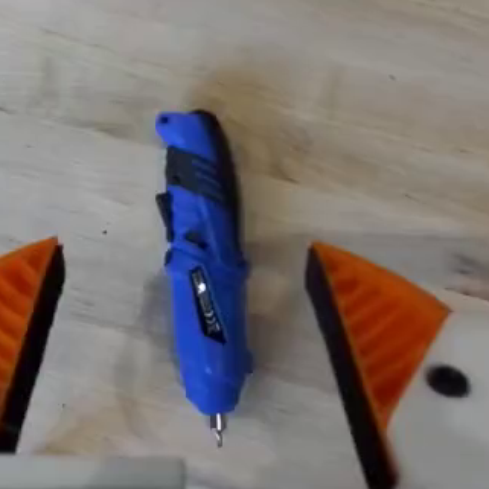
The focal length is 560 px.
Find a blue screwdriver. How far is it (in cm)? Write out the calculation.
Pixel: (206, 265)
Endpoints: (171, 282), (248, 273)
Size in the image = sqrt((248 - 171)^2 + (282 - 273)^2) = 78 px
True size ≈ 5.1 cm
Distance = focal length * true size / size in the image = 560 * 5.1 / 78 = 36.6 cm
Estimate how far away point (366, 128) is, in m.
0.397
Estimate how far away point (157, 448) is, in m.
0.400
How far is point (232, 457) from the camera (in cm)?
39.4
